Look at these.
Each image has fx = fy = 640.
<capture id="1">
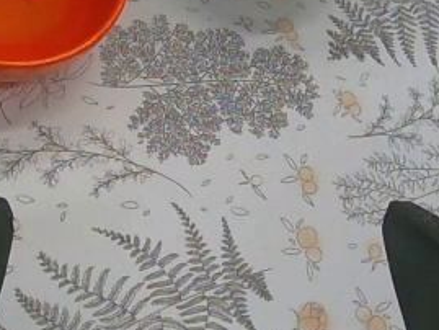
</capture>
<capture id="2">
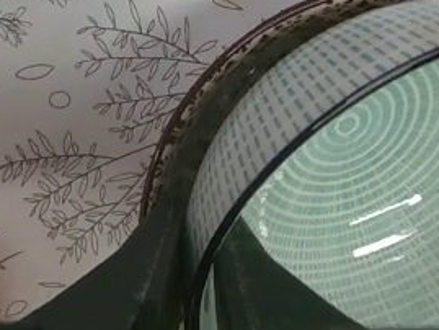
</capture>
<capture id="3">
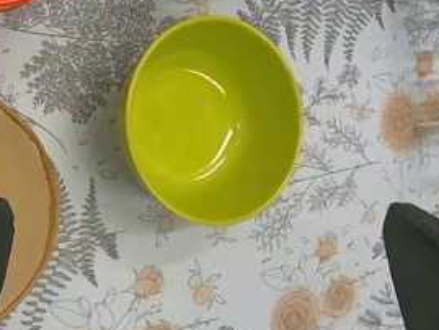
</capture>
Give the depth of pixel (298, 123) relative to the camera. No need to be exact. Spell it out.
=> fifteen inches
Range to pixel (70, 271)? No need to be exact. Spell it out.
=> fourteen inches
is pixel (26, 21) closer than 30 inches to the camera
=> yep
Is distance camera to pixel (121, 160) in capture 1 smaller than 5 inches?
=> nope
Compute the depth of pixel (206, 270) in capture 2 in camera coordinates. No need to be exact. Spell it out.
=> five inches
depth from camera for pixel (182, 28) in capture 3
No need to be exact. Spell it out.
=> thirteen inches
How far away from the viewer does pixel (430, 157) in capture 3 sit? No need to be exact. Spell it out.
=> twenty inches
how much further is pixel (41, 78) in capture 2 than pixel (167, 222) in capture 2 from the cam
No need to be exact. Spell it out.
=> three inches
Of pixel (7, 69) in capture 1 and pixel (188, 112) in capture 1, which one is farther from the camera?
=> pixel (188, 112) in capture 1
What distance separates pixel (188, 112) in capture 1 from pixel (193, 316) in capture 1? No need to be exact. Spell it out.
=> four inches
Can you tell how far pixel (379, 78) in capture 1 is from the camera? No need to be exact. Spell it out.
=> sixteen inches
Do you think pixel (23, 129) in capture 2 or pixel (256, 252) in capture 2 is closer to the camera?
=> pixel (256, 252) in capture 2
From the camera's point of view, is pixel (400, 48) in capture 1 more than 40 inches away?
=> nope
